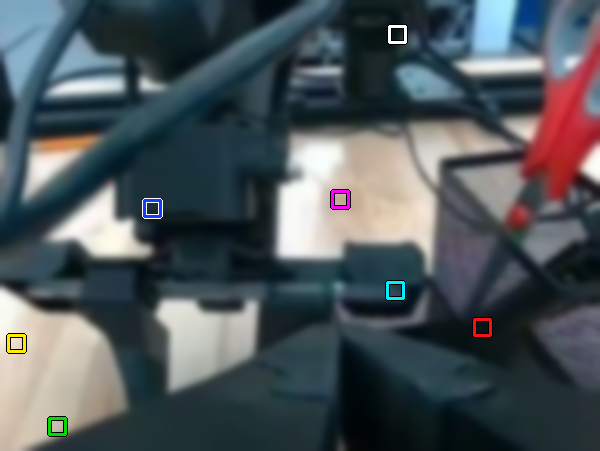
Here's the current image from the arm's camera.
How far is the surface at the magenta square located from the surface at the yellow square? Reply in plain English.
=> As the crow flies, the surface at the magenta square to the surface at the yellow square is 244 mm.
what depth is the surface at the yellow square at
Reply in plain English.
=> Measured from the camera, the surface at the yellow square is 337 mm away.
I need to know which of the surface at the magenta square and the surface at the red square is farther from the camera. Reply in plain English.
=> Ranking the surface at the magenta square and the surface at the red square by depth, the farther comes out as the surface at the magenta square.
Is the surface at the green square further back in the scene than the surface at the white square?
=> No.
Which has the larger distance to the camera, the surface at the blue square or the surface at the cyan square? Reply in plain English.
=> Comparing the surface at the blue square with the surface at the cyan square, the object at greater depth is the surface at the cyan square.
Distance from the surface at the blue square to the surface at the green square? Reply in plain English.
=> The vector from the surface at the green square to the surface at the blue square has a length of 131 mm.
